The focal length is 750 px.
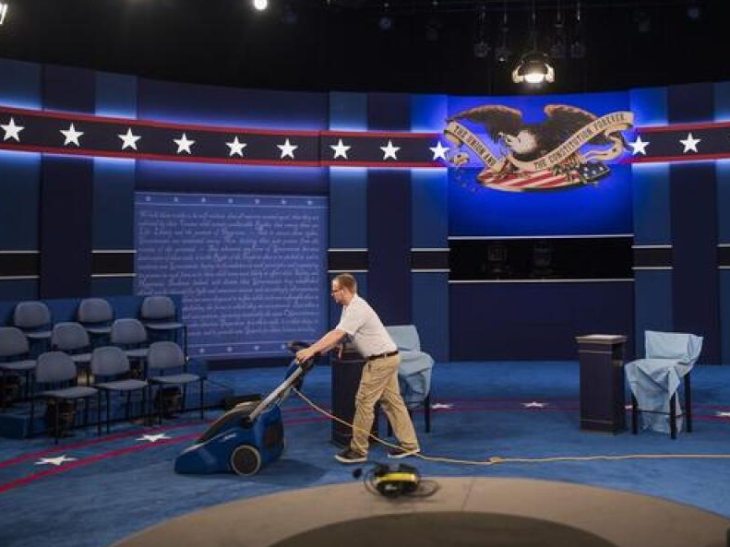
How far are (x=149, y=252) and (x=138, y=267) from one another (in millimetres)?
290

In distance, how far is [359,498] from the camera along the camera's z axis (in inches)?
116

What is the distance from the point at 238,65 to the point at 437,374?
20.8 feet

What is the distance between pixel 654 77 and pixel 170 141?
8355mm

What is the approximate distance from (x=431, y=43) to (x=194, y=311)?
6.39m

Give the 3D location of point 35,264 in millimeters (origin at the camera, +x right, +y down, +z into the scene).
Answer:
(-4842, -135, 11532)

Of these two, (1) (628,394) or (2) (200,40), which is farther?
(2) (200,40)

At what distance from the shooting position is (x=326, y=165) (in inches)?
508

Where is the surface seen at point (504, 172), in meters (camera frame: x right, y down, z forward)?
(2.47, -1.78, 13.16)

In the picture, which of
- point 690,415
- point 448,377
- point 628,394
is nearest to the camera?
point 690,415

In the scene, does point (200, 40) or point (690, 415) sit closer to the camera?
point (690, 415)

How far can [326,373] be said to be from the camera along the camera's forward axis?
1240 cm

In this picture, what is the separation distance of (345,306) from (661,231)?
789cm

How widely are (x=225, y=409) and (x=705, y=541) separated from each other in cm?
775

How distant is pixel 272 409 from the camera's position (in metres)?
6.52

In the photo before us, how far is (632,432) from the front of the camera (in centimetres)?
750

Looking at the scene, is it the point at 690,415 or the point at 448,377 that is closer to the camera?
the point at 690,415

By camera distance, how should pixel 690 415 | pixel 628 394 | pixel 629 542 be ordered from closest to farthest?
1. pixel 629 542
2. pixel 690 415
3. pixel 628 394

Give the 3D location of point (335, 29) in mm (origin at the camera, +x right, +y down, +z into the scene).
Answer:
(-518, -4374, 13608)

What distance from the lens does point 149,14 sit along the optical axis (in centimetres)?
1273

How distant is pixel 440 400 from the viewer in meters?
9.70

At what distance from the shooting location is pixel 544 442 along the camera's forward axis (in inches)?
286

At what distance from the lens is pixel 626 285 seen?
12.8 meters
